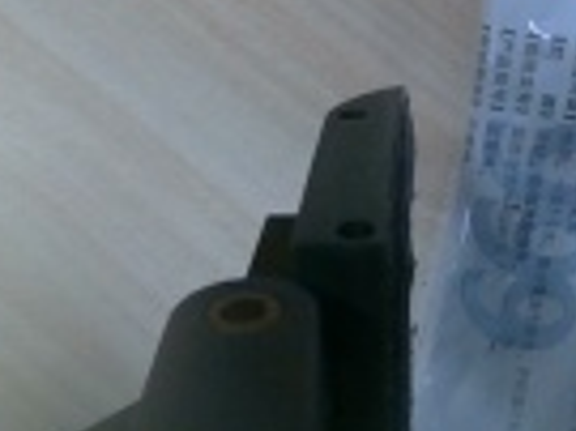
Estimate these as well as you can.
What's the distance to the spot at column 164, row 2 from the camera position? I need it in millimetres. 140 mm
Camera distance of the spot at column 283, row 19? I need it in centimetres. 13.4 cm
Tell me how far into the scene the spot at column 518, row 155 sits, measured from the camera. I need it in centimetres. 9.4 cm
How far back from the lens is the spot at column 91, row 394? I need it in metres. 0.162 m
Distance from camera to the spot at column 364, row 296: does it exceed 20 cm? No
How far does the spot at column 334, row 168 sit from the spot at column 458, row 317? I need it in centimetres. 2.7 cm
